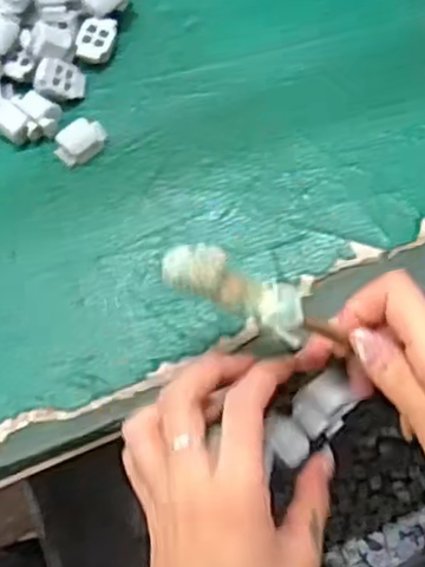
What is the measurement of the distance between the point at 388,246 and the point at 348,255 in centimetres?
2.1

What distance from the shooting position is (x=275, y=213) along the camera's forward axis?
39.6 centimetres

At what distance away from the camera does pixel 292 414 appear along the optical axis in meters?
0.402

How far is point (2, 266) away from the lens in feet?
1.378

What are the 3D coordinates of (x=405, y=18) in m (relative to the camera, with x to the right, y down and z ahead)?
(0.113, -0.155, 0.429)

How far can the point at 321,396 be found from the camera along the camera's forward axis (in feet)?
1.271

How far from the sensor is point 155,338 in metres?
0.385

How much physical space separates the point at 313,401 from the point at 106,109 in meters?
0.194

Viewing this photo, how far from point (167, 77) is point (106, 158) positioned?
2.33 inches

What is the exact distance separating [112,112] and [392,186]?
0.159 m

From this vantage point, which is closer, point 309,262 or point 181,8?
point 309,262

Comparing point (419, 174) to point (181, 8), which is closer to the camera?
point (419, 174)

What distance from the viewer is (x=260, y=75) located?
0.425 m

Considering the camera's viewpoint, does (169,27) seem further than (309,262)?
Yes

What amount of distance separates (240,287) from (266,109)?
0.465ft

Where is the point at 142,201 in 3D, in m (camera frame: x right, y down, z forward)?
(-0.037, -0.044, 0.407)

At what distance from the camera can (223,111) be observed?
419 mm

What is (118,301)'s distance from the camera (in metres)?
0.393

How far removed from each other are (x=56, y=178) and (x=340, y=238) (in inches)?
6.16

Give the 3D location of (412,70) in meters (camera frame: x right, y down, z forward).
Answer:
(0.114, -0.122, 0.420)

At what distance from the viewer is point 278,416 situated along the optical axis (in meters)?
0.402
